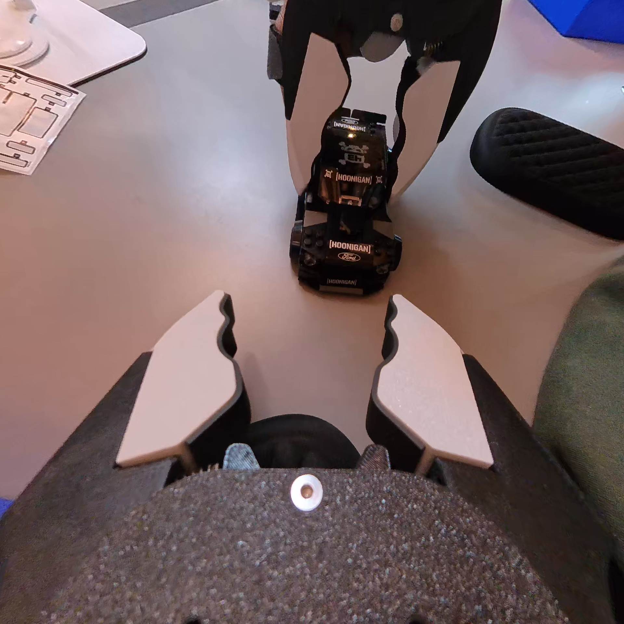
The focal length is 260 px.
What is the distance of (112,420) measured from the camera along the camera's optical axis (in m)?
0.065

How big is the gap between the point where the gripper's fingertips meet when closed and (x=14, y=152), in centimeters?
26.3

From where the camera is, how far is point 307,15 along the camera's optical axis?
126 mm

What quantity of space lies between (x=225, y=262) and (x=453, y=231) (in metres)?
0.197

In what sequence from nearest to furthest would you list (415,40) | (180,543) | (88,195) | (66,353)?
(180,543) → (415,40) → (66,353) → (88,195)

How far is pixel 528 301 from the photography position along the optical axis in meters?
0.213

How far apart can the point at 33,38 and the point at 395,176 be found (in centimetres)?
37.6

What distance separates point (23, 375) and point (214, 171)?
0.194 meters

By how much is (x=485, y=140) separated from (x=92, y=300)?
373 mm

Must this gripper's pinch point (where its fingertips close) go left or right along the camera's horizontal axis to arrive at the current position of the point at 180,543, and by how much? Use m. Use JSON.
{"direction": "left", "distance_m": 0.020}

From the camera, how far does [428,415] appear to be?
68mm

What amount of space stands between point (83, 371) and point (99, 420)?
0.120m

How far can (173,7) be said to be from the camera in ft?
1.068

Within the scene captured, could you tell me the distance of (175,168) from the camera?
0.734 feet

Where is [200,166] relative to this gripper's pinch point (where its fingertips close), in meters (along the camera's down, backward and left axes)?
(-0.117, -0.084, 0.096)

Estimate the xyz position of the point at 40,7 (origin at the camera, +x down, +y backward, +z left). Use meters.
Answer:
(-0.329, -0.283, 0.294)

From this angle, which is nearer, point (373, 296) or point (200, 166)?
point (373, 296)

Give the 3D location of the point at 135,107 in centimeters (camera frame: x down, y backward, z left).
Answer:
(-19.3, -24.7, 16.7)

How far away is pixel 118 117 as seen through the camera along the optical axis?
9.40 inches

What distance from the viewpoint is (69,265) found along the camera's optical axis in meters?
0.178

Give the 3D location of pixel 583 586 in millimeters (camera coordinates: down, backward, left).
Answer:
(44, -42, -44)

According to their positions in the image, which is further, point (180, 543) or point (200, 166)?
point (200, 166)

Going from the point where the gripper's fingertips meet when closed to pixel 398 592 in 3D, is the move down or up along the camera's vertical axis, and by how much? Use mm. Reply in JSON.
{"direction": "down", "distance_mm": 50}

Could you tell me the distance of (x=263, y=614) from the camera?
0.119ft

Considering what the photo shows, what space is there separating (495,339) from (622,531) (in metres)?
0.110

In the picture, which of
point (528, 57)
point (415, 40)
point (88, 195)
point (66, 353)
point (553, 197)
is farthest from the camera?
point (528, 57)
